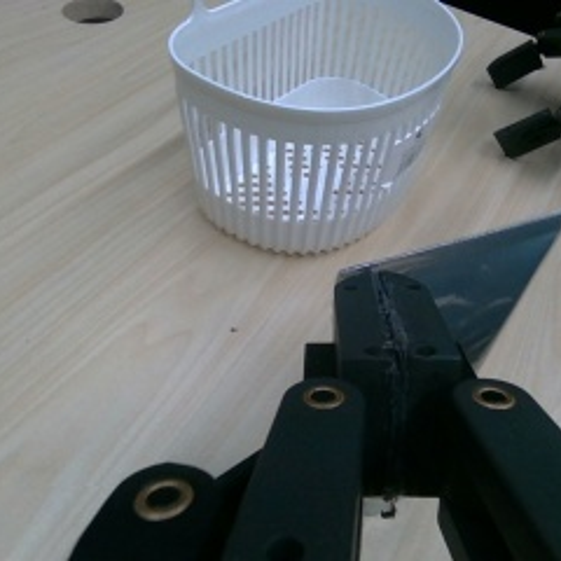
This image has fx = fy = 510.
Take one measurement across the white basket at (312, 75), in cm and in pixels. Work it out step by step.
Physical size: about 11.9 cm
Edge pixels: (185, 126), (428, 126)
Size in the image = 428 - 185 = 243 px
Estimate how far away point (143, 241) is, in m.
0.284
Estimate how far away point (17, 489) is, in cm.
20.0
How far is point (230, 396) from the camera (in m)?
0.235
